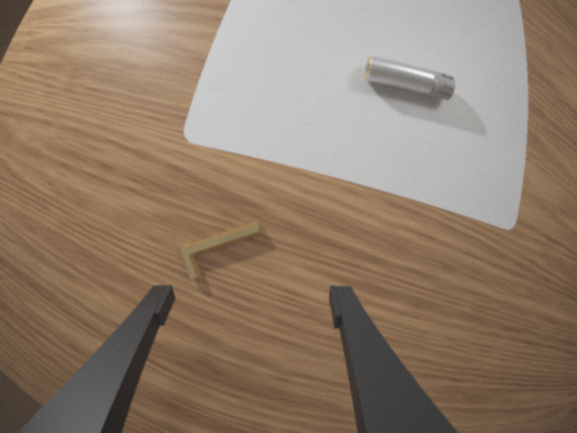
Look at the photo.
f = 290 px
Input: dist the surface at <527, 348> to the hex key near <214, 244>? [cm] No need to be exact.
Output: 33
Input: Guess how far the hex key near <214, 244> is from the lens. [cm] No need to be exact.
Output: 20
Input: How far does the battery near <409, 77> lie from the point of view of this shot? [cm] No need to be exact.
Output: 18
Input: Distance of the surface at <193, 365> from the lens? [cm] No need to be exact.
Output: 21
